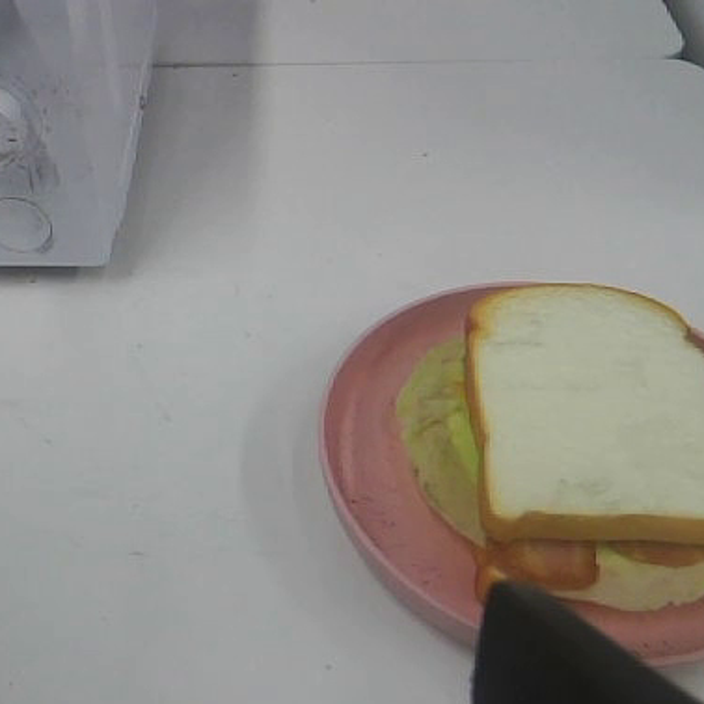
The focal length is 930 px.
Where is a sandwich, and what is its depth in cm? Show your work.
Location: (567, 433)
Opposite edges: (497, 290), (656, 608)
Size in the image = √((656 - 497)² + (608 - 290)²) = 356 px
Actual size ≈ 15.8 cm
Depth = focal length × actual size / size in the image = 930 × 15.8 / 356 = 41.3 cm
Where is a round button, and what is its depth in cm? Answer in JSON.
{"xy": [17, 222], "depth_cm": 50.5}
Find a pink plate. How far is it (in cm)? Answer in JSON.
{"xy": [423, 559], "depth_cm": 40.5}
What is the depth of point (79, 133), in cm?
46.1
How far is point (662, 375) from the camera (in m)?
0.405
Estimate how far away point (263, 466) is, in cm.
45.0
